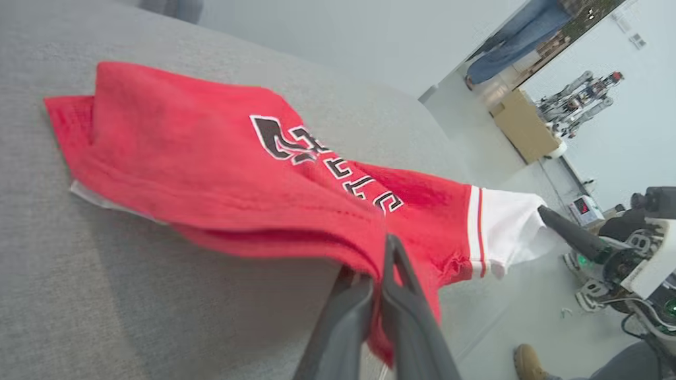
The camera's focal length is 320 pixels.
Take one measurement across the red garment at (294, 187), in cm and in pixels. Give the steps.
Actual size ≈ 38.9 cm
Edge pixels: (45, 104), (512, 260)
Size in the image = √((512 - 45)² + (260 - 104)²) = 492 px
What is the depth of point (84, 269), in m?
0.186
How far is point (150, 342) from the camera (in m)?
0.193
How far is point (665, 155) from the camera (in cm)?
317.1
